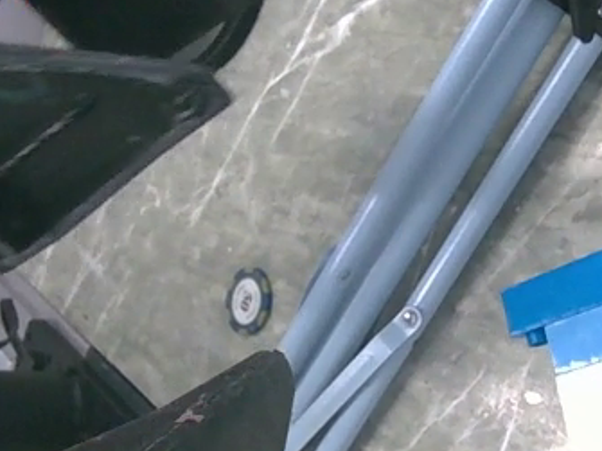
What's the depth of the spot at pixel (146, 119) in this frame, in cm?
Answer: Around 24.3cm.
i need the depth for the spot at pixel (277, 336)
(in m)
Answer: Around 0.447m.
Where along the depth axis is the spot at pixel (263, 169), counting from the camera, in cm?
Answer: Around 48.0cm.
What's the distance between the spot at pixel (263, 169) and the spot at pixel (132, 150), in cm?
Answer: Around 23.4cm.
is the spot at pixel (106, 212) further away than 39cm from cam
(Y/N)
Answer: Y.
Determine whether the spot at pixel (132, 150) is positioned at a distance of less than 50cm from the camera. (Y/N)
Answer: Y.
